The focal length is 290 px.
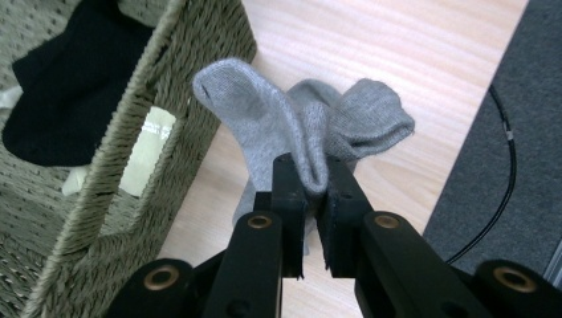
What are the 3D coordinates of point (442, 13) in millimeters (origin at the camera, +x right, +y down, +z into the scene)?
(135, -121, 238)

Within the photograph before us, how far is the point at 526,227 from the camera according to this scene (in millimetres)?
858

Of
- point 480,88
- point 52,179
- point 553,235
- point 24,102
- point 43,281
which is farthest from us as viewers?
point 553,235

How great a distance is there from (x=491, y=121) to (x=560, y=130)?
193mm

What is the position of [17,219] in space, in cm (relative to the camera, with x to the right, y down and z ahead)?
(-23.8, 5.5, 26.0)

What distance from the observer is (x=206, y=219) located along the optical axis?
0.250 metres

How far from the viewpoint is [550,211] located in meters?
0.852

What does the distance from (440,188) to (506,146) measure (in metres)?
0.854

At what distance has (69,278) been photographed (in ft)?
0.481

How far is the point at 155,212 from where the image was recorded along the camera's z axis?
8.18 inches

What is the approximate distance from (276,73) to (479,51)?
0.168m

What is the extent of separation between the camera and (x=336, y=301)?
0.775ft

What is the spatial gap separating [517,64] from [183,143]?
108.0cm

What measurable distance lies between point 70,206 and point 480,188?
3.330ft

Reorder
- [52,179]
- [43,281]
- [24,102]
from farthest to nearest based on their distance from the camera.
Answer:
[52,179] > [24,102] > [43,281]

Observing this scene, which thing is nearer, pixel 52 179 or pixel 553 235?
pixel 52 179

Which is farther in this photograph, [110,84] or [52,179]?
[52,179]

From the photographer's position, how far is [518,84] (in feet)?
2.866

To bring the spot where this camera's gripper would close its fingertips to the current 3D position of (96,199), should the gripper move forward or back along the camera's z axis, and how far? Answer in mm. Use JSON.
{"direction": "forward", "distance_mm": 27}

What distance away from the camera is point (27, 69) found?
0.216 m

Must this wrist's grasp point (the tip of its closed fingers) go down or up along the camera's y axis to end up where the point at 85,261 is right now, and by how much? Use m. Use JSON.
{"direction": "down", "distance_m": 0.048}

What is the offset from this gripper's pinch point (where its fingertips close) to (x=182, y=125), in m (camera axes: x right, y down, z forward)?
(-0.072, -0.028, 0.072)

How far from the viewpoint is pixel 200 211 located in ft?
0.822

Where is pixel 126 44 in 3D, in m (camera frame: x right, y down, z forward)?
(-0.128, -0.095, 0.238)

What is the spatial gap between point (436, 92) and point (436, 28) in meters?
0.054

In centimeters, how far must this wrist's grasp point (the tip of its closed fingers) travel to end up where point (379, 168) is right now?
14.5

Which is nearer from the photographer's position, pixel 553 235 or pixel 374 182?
pixel 374 182
